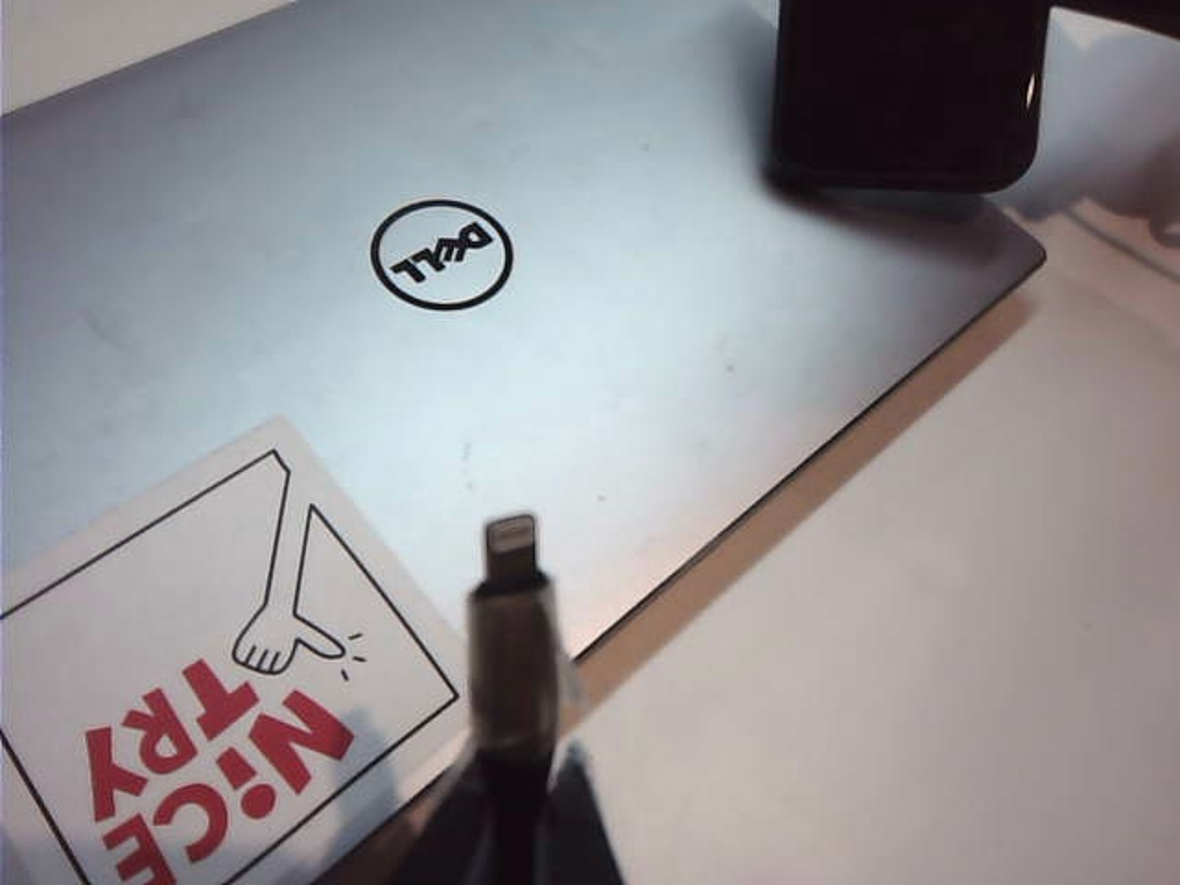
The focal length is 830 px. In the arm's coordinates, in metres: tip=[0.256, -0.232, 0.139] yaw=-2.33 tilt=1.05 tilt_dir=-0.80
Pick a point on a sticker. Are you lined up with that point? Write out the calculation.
Sticker: pixel (231, 677)
Spot straight below the gripper: (521, 858)
Offset right in the picture: about -0.066 m
Offset up in the picture: about 0.033 m
Picture right, in the arm's axes = (cos(yaw), sin(yaw)) = (cos(-2.33), sin(-2.33)) = (-0.688, -0.725)
Picture up, in the arm's axes = (-sin(yaw), cos(yaw)) = (0.725, -0.688)
Move = offset right * picture right + offset up * picture up = -0.066 * (-0.688, -0.725) + 0.033 * (0.725, -0.688) = (0.069, 0.025) m
Target = tip + move = (0.256, -0.232) + (0.069, 0.025) = (0.325, -0.207) m
Distance to move = sqrt(0.069^2 + 0.025^2) = 0.073 m
Lined up (within 0.02 m)? 0.073 >= 0.02, so no
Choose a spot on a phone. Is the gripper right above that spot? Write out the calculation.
Phone: pixel (898, 93)
Spot straight below the gripper: (521, 858)
Offset right in the picture: about 0.100 m
Offset up in the picture: about 0.212 m
Picture right, in the arm's axes = (cos(yaw), sin(yaw)) = (cos(-2.33), sin(-2.33)) = (-0.688, -0.725)
Picture up, in the arm's axes = (-sin(yaw), cos(yaw)) = (0.725, -0.688)
Move = offset right * picture right + offset up * picture up = 0.100 * (-0.688, -0.725) + 0.212 * (0.725, -0.688) = (0.085, -0.218) m
Target = tip + move = (0.256, -0.232) + (0.085, -0.218) = (0.341, -0.450) m
Distance to move = sqrt(0.085^2 + (-0.218)^2) = 0.234 m
Lined up (within 0.02 m)? 0.234 >= 0.02, so no
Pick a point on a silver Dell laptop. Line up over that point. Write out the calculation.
Silver Dell laptop: pixel (482, 240)
Spot straight below the gripper: (521, 858)
Offset right in the picture: about -0.024 m
Offset up in the picture: about 0.162 m
Picture right, in the arm's axes = (cos(yaw), sin(yaw)) = (cos(-2.33), sin(-2.33)) = (-0.688, -0.725)
Picture up, in the arm's axes = (-sin(yaw), cos(yaw)) = (0.725, -0.688)
Move = offset right * picture right + offset up * picture up = -0.024 * (-0.688, -0.725) + 0.162 * (0.725, -0.688) = (0.134, -0.094) m
Target = tip + move = (0.256, -0.232) + (0.134, -0.094) = (0.390, -0.326) m
Distance to move = sqrt(0.134^2 + (-0.094)^2) = 0.164 m
Lined up to begin with (within 0.02 m)? 0.164 >= 0.02, so no
